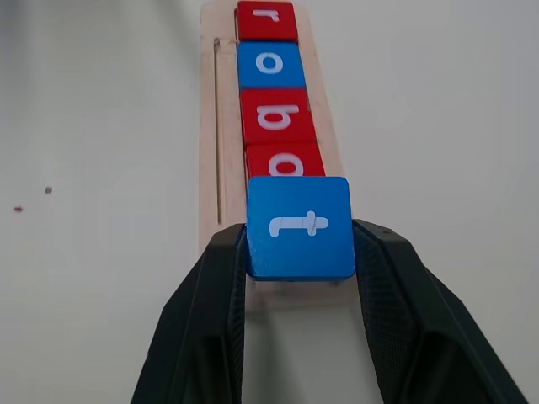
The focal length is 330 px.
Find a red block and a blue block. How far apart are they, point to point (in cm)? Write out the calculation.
Red block: at (263, 20), depth ≈ 17.8 cm
Blue block: at (300, 236), depth ≈ 9.6 cm
Gap in the image plane ≈ 10.9 cm
Depth gap = 17.8 − 9.6 = 8.2 cm
Distance = √(gap in the image plane² + depth gap²) = √(10.9² + 8.2²) = 13.6 cm
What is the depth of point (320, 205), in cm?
10.0
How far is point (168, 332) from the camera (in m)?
0.062
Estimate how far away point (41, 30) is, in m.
0.181
